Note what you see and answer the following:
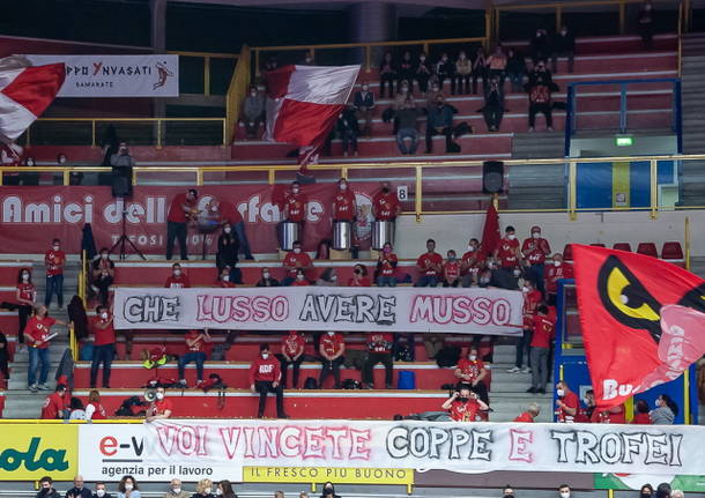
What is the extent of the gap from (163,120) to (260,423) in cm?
1638

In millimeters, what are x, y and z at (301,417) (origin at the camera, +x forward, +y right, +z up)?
(28438, -978, -3207)

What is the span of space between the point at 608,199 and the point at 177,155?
1214 centimetres

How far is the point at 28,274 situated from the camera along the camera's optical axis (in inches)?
1190

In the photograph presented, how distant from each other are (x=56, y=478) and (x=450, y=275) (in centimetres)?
930

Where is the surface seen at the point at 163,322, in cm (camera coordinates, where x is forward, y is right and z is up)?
(3016, -381, -149)

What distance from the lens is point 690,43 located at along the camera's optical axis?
38.1 meters

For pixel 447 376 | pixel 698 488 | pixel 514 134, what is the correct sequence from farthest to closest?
pixel 514 134
pixel 447 376
pixel 698 488

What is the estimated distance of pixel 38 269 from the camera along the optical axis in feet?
104

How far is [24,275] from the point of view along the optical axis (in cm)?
3005

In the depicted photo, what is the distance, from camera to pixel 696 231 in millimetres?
30938

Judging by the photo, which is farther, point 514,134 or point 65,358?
point 514,134

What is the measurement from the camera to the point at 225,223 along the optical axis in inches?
1241

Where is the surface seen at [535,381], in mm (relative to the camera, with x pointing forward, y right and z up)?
(27875, 3413, -2476)

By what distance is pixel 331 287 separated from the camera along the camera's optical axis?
29.8 metres

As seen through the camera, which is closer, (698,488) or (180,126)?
(698,488)

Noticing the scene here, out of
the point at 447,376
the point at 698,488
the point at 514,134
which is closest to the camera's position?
the point at 698,488

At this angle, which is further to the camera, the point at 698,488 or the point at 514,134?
the point at 514,134

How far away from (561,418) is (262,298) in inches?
288

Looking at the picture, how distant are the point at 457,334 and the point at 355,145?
8.40m

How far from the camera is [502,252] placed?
30.1 m

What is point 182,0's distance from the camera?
41.8 meters

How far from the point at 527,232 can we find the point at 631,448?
342 inches
